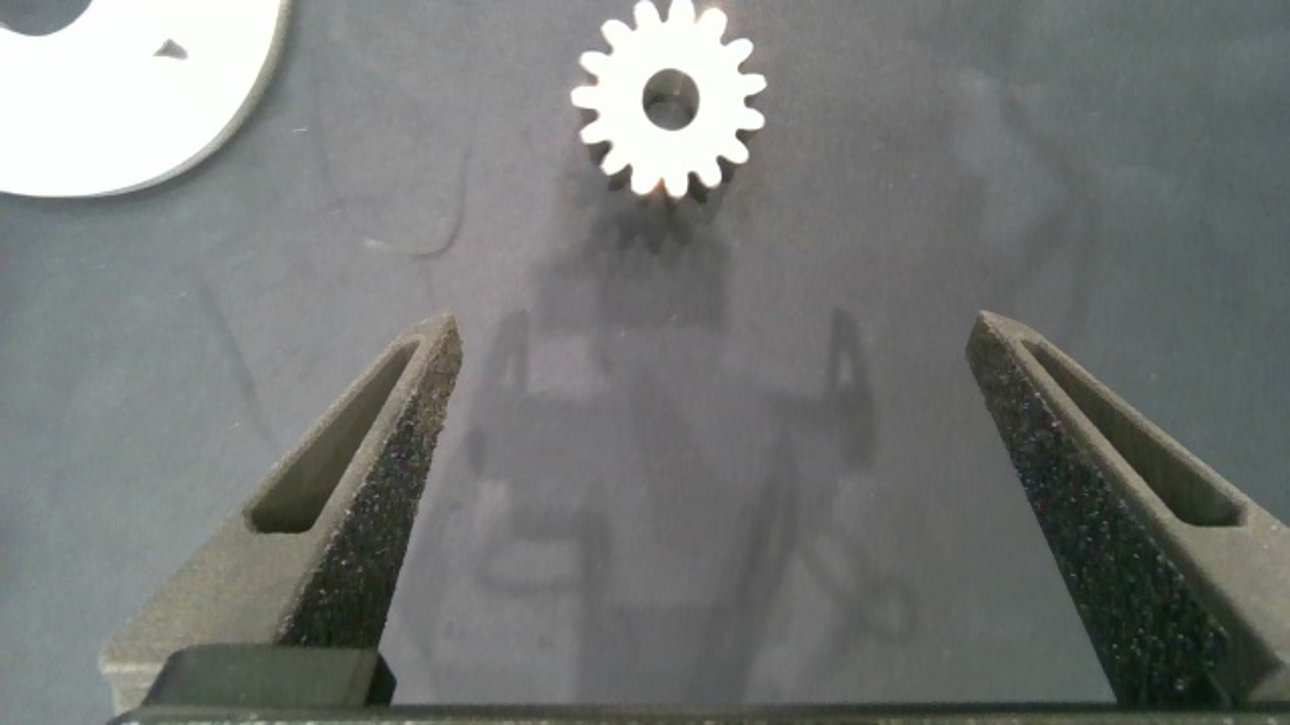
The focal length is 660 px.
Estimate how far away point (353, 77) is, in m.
0.197
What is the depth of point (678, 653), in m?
0.227
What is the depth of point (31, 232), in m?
0.203
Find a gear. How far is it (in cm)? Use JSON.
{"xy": [670, 63], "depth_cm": 16.6}
